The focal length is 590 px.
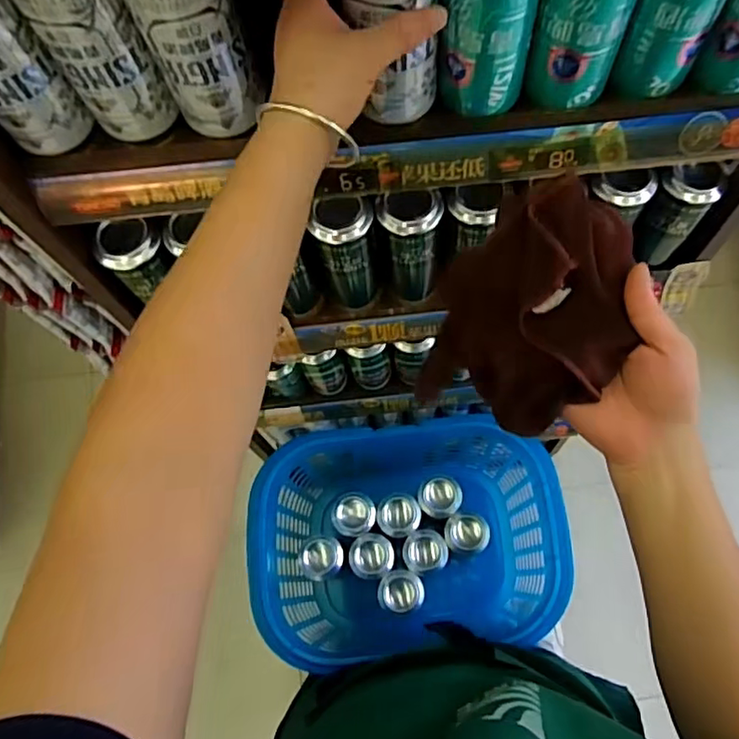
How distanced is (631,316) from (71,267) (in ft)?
1.619

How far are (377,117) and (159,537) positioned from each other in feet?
1.136

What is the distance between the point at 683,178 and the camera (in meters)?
0.552

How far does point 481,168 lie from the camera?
19.62 inches

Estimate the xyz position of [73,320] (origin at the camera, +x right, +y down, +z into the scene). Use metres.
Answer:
(-0.318, -0.051, 0.675)

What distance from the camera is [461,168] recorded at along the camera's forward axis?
50.0cm

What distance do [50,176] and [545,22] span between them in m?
0.401

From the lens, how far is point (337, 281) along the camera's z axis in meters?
0.662

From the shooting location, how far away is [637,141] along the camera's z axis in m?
0.485

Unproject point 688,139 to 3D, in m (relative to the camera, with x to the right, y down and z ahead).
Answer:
(0.262, -0.189, 0.483)

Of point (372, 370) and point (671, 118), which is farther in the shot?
point (372, 370)

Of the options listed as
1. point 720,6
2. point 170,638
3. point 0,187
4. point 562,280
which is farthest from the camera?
point 0,187

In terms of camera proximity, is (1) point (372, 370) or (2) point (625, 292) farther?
(1) point (372, 370)

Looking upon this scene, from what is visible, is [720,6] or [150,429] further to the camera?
[720,6]

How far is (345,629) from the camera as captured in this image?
971 mm

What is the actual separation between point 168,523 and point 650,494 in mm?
293

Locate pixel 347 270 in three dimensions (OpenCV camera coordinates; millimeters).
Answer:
(-22, -103, 635)

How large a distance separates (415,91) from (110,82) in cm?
21.3

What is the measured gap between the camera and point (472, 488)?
1.022 m

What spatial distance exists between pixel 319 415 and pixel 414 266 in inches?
15.94

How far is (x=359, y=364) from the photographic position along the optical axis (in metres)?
0.872

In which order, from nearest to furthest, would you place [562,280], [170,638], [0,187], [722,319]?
[170,638] < [562,280] < [0,187] < [722,319]

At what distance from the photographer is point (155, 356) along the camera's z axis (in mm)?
327
